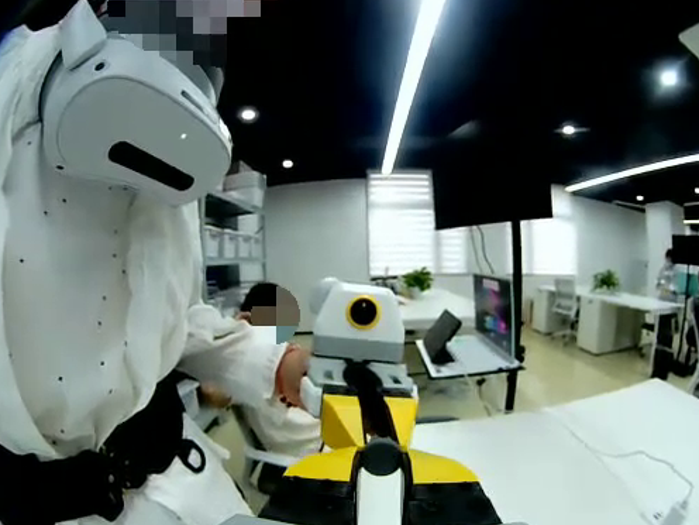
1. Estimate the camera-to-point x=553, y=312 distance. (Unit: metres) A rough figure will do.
3.7
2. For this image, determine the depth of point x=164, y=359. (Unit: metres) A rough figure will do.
0.2
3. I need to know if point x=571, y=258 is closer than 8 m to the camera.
Yes.
